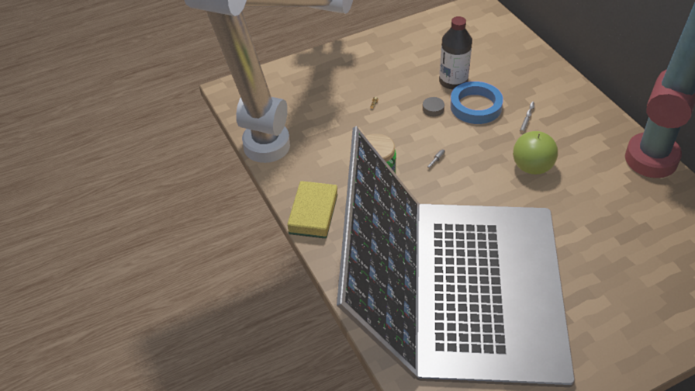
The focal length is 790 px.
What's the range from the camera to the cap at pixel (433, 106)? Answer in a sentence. The z-distance from the camera to the cap at pixel (433, 106) is 1.63m.
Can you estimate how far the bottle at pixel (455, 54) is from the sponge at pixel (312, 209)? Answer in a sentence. The Euclidean distance from the sponge at pixel (312, 209) to the bottle at pixel (455, 54) measures 0.46m.
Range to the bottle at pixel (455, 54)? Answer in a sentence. The distance between the lens and the bottle at pixel (455, 54) is 1.62m.
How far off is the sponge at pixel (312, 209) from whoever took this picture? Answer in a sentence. The photo places the sponge at pixel (312, 209) at a depth of 1.43m.
